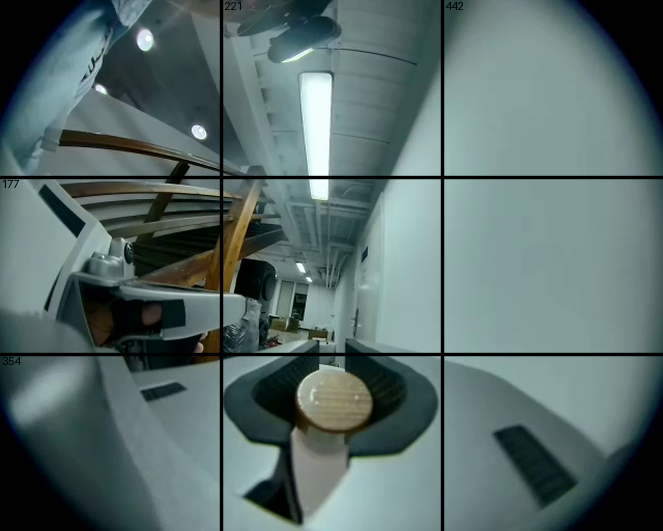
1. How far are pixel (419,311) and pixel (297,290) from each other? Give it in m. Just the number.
3.71
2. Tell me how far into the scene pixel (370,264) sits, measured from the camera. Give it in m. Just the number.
1.46
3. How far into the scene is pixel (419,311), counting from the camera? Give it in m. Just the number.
0.57
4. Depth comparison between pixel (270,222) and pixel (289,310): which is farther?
pixel (289,310)
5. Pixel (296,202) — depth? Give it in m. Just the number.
1.83
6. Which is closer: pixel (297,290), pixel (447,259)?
pixel (447,259)
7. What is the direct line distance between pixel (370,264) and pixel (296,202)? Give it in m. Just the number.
1.17
